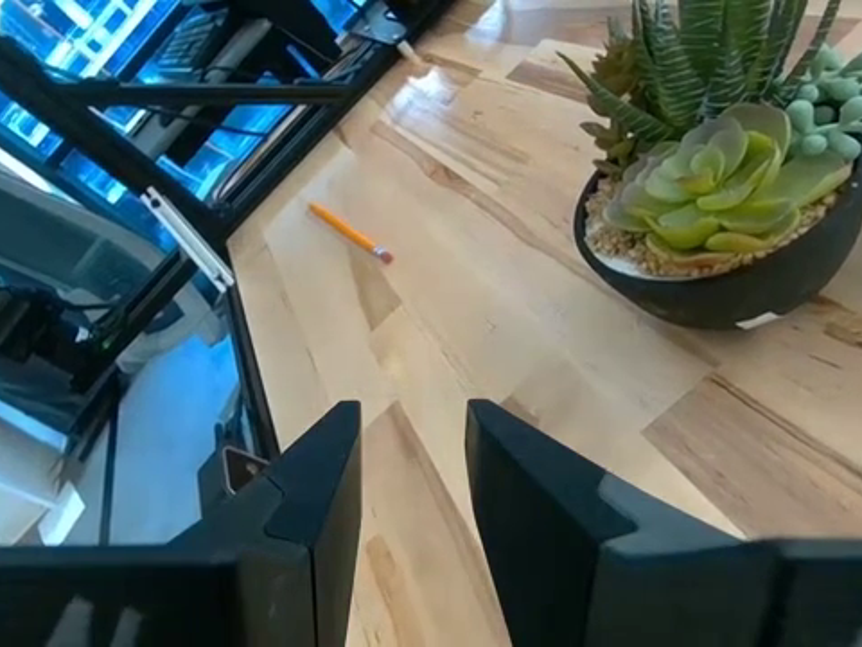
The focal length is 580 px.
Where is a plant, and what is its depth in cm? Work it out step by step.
Location: (715, 196)
Edges: (657, 252), (789, 125)
Apparent span = sqrt((789 - 657)^2 + (252 - 125)^2) = 183 px
Physical span: about 5.9 cm
Distance from the camera = focal length * physical span / apparent span = 580 * 5.9 / 183 = 18.7 cm
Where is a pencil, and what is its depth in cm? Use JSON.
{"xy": [360, 239], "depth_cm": 49.5}
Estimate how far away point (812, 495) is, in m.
0.20
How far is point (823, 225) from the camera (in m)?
0.19
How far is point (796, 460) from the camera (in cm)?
20.6
